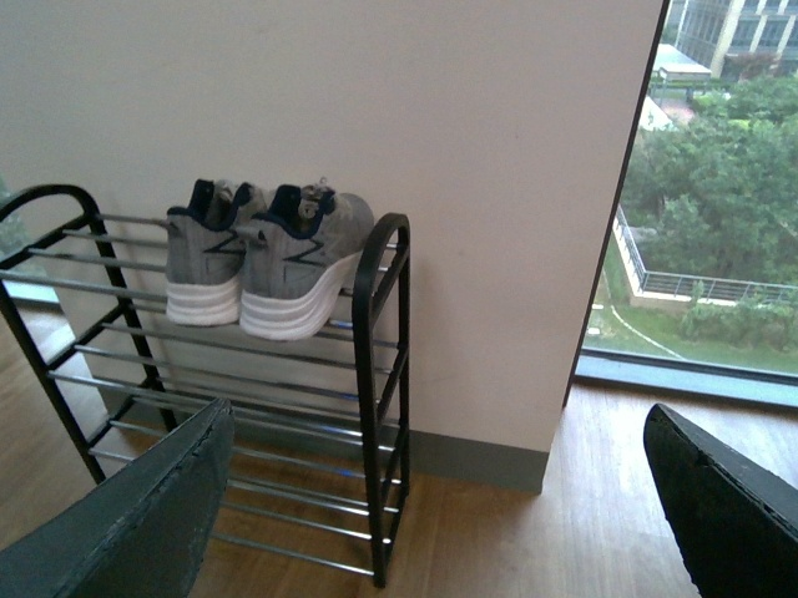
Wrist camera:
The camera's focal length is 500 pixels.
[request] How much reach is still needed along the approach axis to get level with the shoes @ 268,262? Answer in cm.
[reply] 33.6
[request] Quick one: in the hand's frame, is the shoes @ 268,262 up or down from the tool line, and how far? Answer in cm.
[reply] 12.4 down
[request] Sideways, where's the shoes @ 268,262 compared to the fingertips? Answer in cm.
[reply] 12.9 left
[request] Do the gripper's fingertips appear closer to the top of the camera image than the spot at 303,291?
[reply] no
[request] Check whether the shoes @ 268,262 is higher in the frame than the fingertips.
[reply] yes
